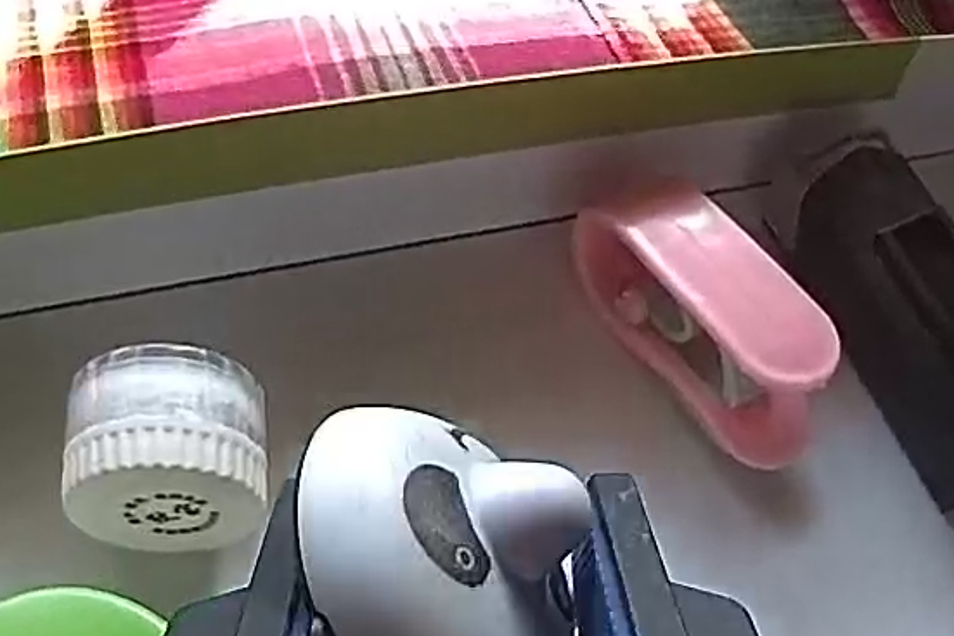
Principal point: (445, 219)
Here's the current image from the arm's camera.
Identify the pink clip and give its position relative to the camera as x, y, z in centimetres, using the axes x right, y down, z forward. 3.3, 0.7, 15.5
